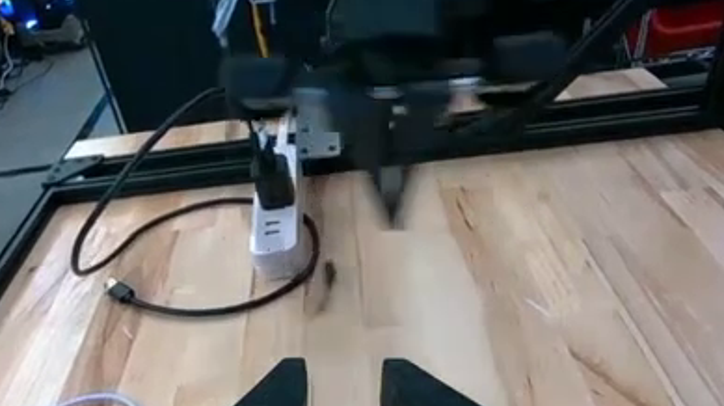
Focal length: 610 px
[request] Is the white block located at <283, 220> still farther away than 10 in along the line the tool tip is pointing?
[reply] yes
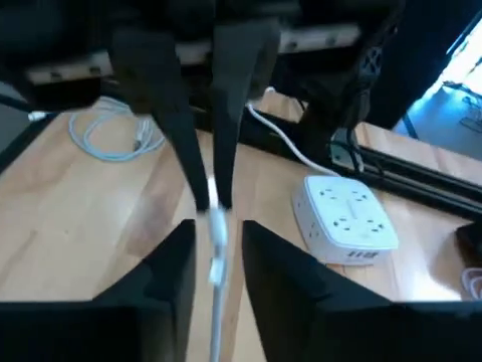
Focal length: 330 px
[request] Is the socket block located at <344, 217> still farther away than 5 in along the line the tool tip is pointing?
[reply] yes
